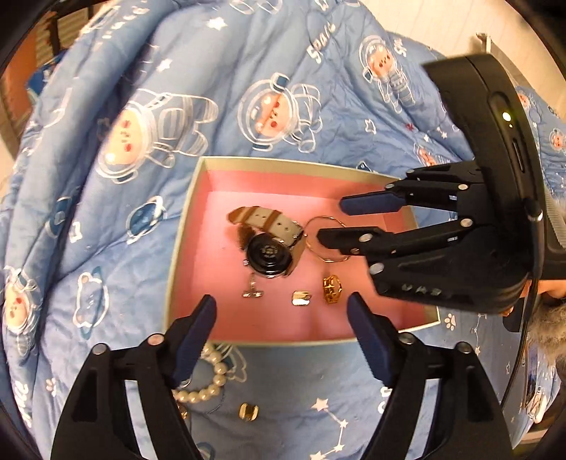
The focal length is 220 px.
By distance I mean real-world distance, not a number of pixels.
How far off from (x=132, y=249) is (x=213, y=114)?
0.146 m

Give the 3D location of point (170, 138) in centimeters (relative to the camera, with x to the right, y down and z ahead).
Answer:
(-9.4, -8.4, 15.1)

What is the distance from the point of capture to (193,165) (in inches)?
7.34

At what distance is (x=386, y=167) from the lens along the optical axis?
0.274 m

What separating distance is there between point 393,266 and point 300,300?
0.323 feet

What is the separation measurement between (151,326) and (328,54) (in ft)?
1.114

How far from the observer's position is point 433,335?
17.1cm

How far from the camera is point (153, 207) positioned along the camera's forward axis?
18.5 cm

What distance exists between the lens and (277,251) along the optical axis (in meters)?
0.184

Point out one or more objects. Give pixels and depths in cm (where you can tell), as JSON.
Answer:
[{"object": "gold clip", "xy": [248, 411], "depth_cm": 12.7}, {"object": "pearl bracelet", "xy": [209, 381]}]

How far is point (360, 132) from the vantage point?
26.5 cm

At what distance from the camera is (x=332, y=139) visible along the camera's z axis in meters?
0.249

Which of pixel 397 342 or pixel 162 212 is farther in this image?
pixel 162 212

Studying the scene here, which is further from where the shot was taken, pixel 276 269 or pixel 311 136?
pixel 311 136

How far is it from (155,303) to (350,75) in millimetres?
347

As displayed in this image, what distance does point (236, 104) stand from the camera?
173 millimetres

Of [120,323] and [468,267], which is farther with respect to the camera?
[120,323]

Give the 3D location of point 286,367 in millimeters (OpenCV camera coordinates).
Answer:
(3, 102, 149)
